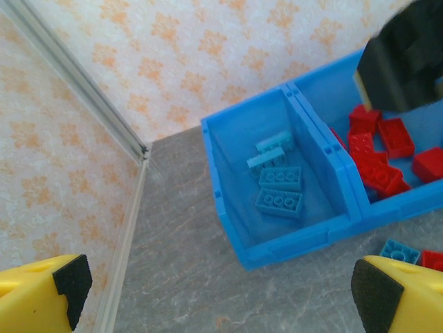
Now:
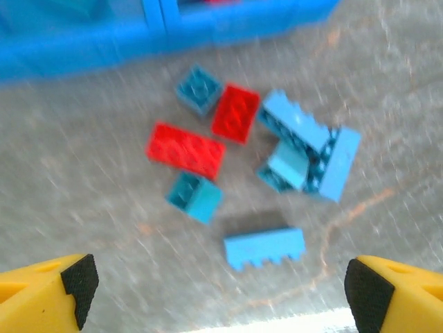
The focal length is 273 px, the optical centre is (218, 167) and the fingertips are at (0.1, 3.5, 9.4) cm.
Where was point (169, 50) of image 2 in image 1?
[362, 231]
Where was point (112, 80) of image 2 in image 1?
[319, 257]
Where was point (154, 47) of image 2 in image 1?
[352, 231]
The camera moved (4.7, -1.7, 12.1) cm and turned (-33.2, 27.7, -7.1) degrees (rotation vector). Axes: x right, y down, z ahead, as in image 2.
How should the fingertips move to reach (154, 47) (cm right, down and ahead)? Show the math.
Match in image 1: (352, 231)
Lens distortion: small
With the camera's turn undone = (352, 231) rotated by (33.2, -27.7, 7.1) degrees = (211, 74)
Parallax in x = 211 - 154 = 57 px
Pixels from centre = 211 - 218 = -7 px
Depth = (focal length × move right - pixels from centre × move ahead) / parallax = (273 × 4.7 - (-7) × 12.1) / 57 = (1283.1 - (-84.7)) / 57 = 1367.8 / 57 = 24.0 cm
Right of the camera = (x - centre x) × depth / focal length = (154 - 218) × 24.0 / 273 = -5.6 cm
Down from the camera = (y - centre y) × depth / focal length = (47 - 167) × 24.0 / 273 = -10.5 cm
From the fingertips = (right, down, depth) - fingertips = (-5.6, -10.5, 24.0) - (0.1, 3.5, 9.4) = (-5.7, -14.0, 14.6) cm
Between the fingers? no
